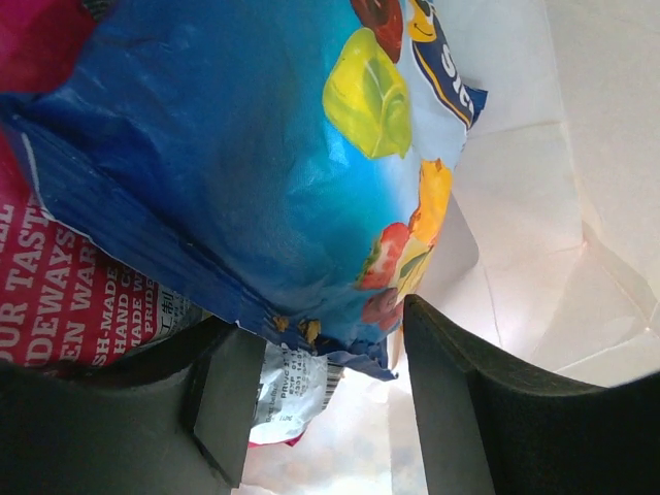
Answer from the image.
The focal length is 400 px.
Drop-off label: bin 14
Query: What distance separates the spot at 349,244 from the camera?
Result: From where the picture was taken, the spot at 349,244 is about 0.125 m away.
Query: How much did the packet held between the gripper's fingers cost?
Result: Can't tell from the photo
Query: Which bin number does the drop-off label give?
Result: The drop-off label gives bin 14.
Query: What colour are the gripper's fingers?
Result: Black
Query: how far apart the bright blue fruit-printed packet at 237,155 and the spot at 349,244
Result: The actual distance between the bright blue fruit-printed packet at 237,155 and the spot at 349,244 is close to 0.049 m.
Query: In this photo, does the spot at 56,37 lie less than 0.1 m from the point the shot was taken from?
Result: yep
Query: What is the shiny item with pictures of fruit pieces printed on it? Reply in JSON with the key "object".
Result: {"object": "snack packet"}
